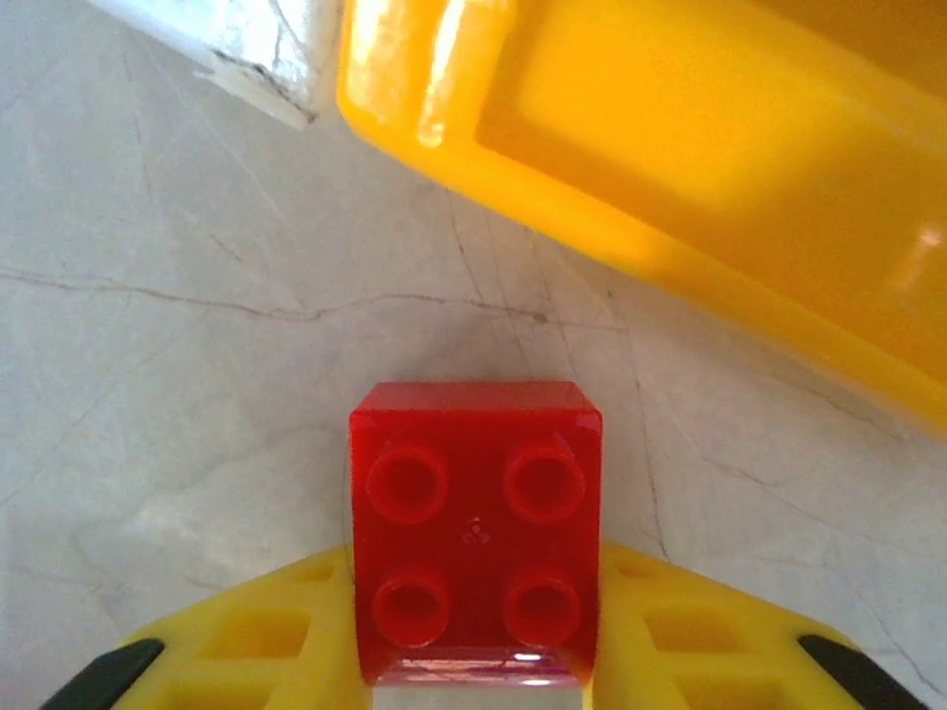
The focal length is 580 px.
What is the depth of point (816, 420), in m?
0.094
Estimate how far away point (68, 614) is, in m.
0.101
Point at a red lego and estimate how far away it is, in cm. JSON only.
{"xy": [478, 474], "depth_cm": 7.1}
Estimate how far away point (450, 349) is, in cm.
9.5
